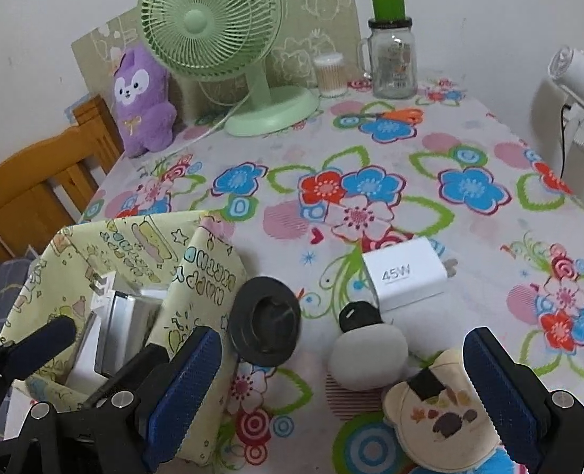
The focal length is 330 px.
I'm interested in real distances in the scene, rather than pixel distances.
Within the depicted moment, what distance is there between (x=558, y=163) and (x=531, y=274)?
816mm

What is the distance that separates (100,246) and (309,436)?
0.781ft

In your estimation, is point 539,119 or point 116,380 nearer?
point 116,380

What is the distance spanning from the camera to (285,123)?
1.636 ft

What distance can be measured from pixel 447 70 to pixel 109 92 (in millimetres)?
734

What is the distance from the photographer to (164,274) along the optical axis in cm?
27.3

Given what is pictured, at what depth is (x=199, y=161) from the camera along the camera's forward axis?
1.621ft

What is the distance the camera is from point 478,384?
8.8cm

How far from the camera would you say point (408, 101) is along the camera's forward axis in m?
0.487

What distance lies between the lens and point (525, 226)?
0.831 ft

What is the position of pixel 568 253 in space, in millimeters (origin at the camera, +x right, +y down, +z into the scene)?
(248, 14, 218)

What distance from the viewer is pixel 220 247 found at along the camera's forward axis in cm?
22.5

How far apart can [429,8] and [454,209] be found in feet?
1.575

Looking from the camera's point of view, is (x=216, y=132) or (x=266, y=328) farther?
(x=216, y=132)

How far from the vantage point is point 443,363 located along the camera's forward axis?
0.177 m

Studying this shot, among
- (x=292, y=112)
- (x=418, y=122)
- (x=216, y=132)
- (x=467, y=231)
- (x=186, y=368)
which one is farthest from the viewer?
(x=216, y=132)

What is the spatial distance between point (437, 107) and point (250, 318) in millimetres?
433

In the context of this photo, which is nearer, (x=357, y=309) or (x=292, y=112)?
(x=357, y=309)

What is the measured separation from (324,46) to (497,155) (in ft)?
1.318

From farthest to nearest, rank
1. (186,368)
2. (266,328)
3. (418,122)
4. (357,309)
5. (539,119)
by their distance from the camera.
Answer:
(539,119), (418,122), (357,309), (266,328), (186,368)

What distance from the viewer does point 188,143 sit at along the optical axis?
1.829 ft

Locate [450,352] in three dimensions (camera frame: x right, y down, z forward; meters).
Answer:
(0.099, 0.075, 0.181)

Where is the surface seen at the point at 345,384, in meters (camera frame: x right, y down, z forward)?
(0.032, 0.094, 0.191)
